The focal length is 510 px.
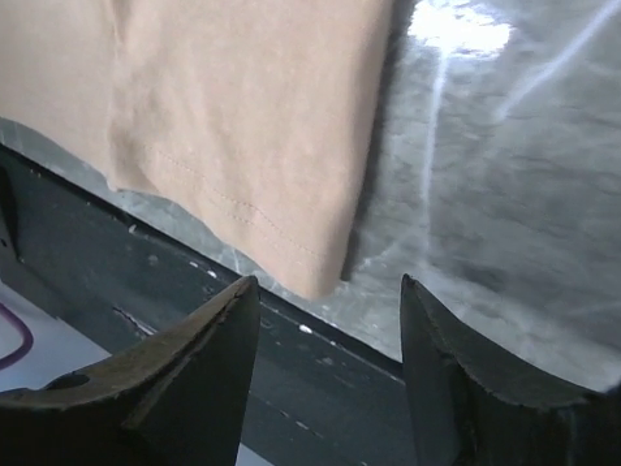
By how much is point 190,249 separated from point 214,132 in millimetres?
71

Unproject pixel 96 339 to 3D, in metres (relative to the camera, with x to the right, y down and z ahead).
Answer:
(-0.138, 0.069, 0.342)

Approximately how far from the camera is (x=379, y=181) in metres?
0.16

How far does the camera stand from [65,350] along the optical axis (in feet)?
1.27

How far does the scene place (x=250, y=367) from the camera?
0.14 metres

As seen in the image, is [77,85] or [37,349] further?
[37,349]

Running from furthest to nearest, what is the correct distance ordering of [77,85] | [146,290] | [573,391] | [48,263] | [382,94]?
[48,263], [146,290], [77,85], [382,94], [573,391]

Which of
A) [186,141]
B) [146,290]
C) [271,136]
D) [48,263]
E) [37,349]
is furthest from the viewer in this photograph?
[37,349]

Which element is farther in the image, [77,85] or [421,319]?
[77,85]

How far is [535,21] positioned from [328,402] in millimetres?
178

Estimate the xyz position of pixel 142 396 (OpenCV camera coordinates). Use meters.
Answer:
(-0.023, 0.022, 0.071)

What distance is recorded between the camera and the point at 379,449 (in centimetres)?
22.6

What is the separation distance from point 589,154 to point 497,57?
32mm

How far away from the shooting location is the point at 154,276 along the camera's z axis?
26.6 centimetres

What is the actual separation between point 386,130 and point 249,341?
2.82 inches

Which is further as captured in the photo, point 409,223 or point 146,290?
point 146,290

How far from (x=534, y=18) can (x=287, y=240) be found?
0.344 ft

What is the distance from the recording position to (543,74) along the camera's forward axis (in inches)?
4.62

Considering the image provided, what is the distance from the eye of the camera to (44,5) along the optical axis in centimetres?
21.6

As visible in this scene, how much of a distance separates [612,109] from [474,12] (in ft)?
0.13

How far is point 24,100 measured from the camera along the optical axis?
0.25m

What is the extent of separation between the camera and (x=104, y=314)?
31.5 cm

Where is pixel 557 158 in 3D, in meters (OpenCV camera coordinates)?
(0.063, -0.019, 0.125)
